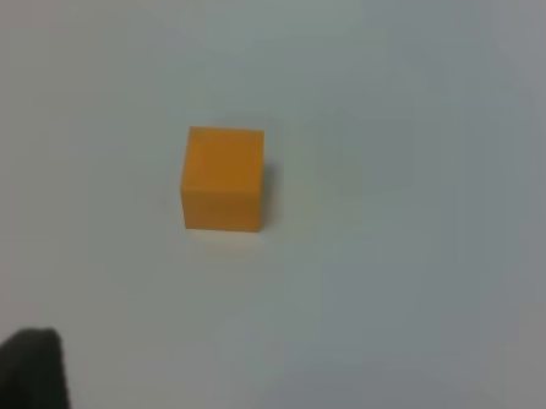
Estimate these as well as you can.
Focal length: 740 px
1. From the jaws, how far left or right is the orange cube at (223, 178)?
27 mm left
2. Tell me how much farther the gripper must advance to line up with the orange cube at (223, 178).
approx. 248 mm
